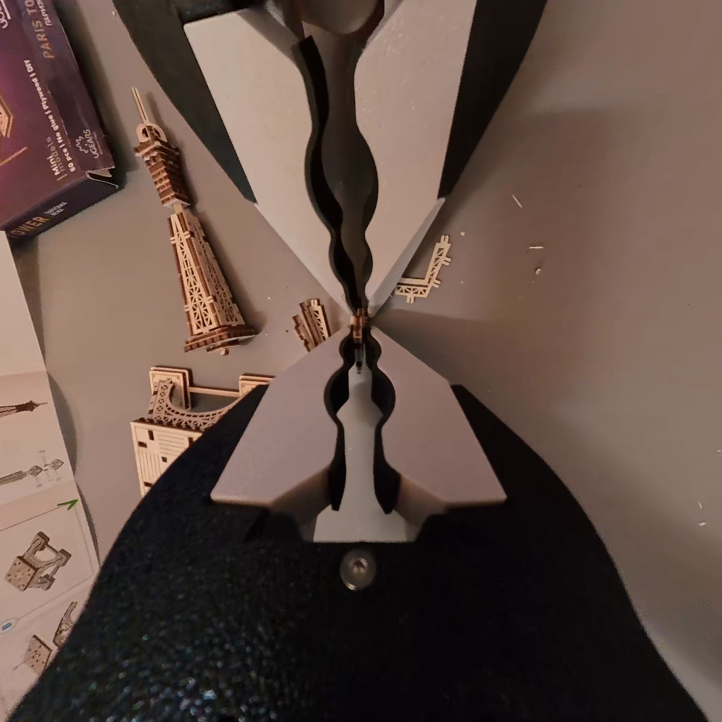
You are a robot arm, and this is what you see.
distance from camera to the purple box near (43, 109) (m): 0.143
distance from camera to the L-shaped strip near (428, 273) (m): 0.142
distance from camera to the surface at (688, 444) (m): 0.138
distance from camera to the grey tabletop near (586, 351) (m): 0.138
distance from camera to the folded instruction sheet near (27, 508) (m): 0.202
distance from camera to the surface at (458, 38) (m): 0.065
